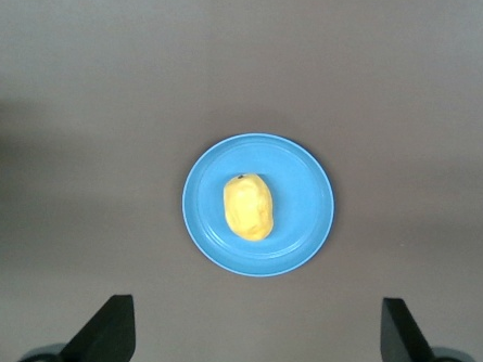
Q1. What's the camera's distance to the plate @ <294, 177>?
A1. about 22.0 inches

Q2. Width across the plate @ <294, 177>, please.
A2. about 7.9 inches

